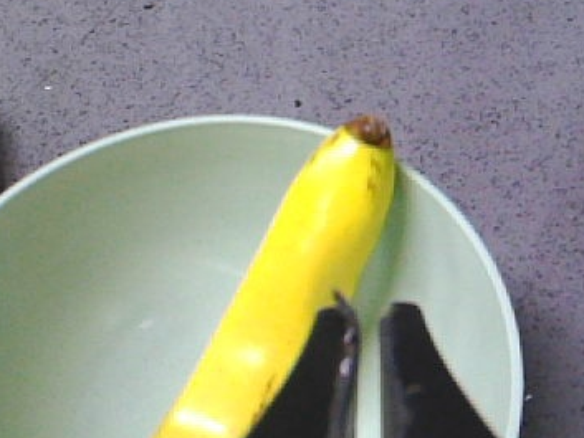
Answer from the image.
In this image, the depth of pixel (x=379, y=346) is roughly 10 centimetres.
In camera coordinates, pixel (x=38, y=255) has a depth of 32 centimetres.
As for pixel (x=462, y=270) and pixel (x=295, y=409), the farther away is pixel (x=462, y=270).
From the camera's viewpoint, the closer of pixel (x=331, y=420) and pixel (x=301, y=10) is pixel (x=331, y=420).
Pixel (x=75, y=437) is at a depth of 32 centimetres.
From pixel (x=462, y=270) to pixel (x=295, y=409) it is 21 centimetres.
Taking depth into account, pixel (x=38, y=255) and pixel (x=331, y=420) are 25 centimetres apart.
